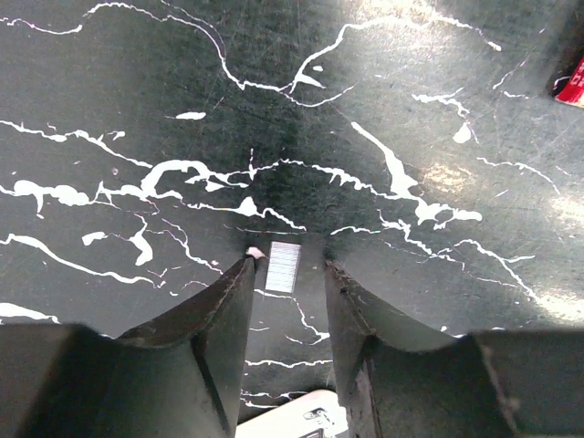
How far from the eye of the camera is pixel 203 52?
0.114m

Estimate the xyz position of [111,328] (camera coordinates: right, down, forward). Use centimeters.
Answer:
(-8.9, 5.2, 17.2)

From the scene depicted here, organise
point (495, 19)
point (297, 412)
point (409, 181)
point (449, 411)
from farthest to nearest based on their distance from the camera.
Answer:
point (297, 412)
point (409, 181)
point (495, 19)
point (449, 411)

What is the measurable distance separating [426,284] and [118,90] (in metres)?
0.143

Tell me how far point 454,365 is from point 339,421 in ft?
0.558

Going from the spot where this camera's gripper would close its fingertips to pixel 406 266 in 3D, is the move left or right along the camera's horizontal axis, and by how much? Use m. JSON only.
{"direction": "right", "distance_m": 0.050}

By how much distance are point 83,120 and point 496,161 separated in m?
0.150

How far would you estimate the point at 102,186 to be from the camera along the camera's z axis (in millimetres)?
137

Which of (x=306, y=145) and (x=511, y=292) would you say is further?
(x=511, y=292)

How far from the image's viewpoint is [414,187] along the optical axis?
0.135m

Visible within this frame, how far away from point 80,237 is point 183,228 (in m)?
0.045

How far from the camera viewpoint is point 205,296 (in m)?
0.102

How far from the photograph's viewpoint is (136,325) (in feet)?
0.560

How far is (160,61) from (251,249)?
0.077 meters

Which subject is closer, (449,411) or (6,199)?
(449,411)

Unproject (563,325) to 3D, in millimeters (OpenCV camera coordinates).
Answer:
(127, 48, 165)

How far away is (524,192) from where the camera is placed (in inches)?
5.30

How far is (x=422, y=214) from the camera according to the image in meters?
0.140

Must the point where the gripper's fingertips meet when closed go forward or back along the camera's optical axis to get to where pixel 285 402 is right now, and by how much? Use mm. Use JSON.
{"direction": "forward", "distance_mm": 46}

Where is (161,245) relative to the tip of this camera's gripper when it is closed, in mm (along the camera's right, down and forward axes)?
(-54, -9, 0)

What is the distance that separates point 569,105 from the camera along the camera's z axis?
4.70 inches

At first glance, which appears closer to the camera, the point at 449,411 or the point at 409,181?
the point at 449,411

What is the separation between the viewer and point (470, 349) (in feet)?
0.123

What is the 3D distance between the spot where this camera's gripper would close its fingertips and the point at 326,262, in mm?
16

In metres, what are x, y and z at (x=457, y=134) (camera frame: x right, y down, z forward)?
(0.058, -0.031, 0.125)

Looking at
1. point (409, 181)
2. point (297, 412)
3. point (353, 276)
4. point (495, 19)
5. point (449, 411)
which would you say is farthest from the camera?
point (297, 412)

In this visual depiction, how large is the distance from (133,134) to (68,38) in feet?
0.112
